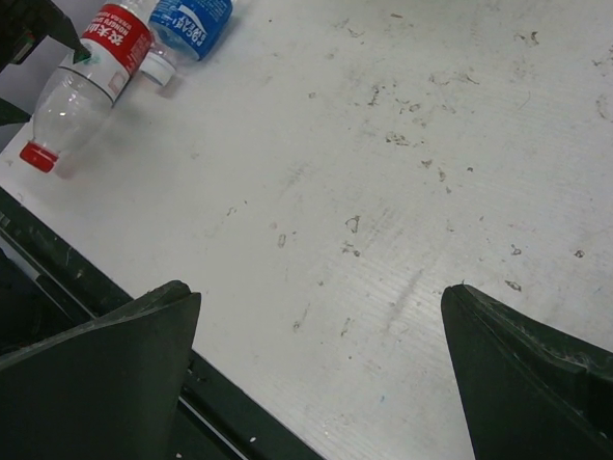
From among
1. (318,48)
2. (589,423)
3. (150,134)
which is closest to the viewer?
(589,423)

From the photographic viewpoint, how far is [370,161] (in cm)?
36.2

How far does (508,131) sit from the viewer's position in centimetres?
32.7

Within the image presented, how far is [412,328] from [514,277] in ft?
0.242

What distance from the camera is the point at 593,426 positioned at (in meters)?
0.066

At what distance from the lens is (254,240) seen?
1.226ft

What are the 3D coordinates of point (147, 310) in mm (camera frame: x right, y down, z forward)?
(-39, 20, 114)

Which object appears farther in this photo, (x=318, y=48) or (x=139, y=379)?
(x=318, y=48)

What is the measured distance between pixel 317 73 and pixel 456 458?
13.27 inches

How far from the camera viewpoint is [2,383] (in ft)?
0.216

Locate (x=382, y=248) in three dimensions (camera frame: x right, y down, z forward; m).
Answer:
(0.056, 0.014, 0.327)

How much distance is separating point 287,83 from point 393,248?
8.13 inches

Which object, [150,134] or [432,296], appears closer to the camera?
[432,296]

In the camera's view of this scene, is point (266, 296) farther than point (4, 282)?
No

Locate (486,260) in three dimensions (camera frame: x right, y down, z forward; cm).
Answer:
(12.0, 2.0, 29.4)

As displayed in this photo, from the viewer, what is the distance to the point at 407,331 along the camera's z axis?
0.969ft

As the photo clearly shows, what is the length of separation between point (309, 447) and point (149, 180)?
0.966ft

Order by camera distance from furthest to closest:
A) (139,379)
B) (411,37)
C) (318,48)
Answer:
1. (318,48)
2. (411,37)
3. (139,379)

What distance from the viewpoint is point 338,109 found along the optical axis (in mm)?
397

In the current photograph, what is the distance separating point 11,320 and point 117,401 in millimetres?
354

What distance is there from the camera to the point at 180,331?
13.5 cm

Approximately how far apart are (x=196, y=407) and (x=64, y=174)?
1.044 ft

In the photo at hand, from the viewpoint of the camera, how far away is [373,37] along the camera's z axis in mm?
418
